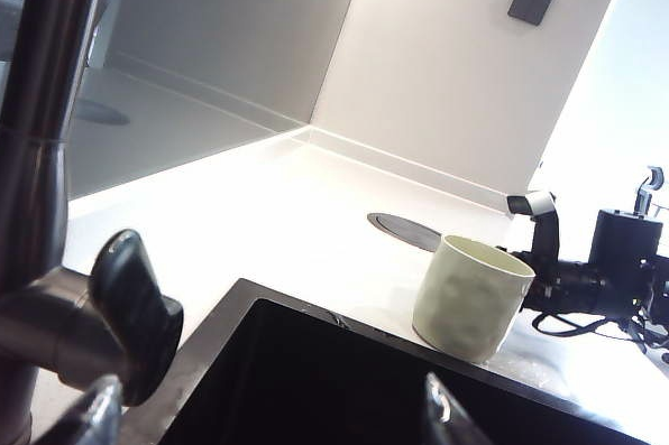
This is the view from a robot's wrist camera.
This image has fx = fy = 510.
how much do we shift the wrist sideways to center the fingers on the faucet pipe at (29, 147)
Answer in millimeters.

97 to the left

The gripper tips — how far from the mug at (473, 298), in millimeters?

393

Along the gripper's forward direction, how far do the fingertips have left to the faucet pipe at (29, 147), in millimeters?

105

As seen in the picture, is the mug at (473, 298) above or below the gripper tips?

above

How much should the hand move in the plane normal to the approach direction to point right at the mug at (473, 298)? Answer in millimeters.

143 to the right; 224 down

